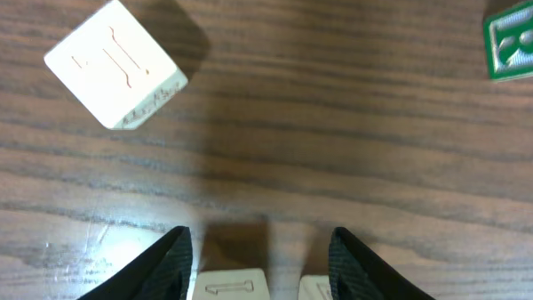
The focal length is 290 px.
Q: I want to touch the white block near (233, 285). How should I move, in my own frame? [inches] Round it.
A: left: 0 inches / down: 1 inch / forward: 0 inches
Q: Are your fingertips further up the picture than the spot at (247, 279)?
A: yes
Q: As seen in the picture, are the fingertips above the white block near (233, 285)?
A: yes
